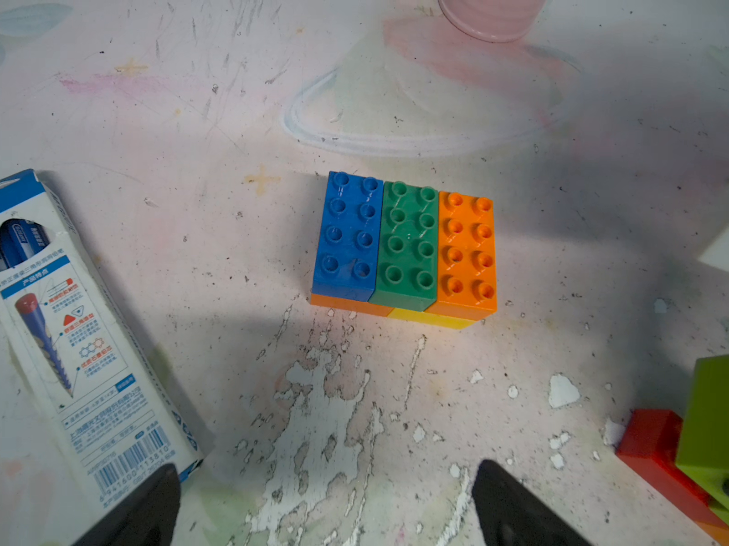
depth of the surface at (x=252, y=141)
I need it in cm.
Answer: Approx. 22.2 centimetres
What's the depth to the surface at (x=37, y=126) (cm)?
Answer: Approx. 19.5 centimetres
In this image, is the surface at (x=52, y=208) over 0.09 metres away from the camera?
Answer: Yes
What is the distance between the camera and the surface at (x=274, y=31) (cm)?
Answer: Approx. 26.4 centimetres
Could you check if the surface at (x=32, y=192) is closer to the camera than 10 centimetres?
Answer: No
